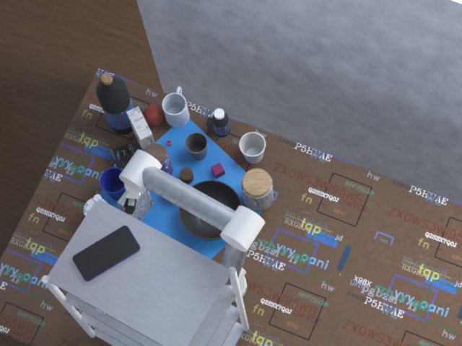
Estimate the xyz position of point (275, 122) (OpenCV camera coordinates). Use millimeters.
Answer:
(162, -183, 4078)

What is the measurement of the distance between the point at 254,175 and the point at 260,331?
1.441 ft

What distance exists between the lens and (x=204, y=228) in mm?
3255

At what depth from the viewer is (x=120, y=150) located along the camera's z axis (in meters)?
3.33

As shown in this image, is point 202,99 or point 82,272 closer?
point 82,272

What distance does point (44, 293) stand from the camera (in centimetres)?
322.6

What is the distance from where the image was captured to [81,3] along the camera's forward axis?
14.719ft

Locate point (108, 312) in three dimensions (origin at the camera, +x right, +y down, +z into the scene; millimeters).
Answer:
(-281, 320, 2566)

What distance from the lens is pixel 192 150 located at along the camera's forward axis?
333.9 cm

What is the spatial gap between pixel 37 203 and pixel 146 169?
784mm

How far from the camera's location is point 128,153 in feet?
10.89

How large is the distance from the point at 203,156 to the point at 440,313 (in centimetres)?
82.1

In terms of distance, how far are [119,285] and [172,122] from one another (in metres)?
0.87

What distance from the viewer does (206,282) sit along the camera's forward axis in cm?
257.5

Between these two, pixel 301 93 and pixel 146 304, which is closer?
pixel 146 304

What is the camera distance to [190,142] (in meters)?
3.30

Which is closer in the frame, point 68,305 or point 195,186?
point 68,305

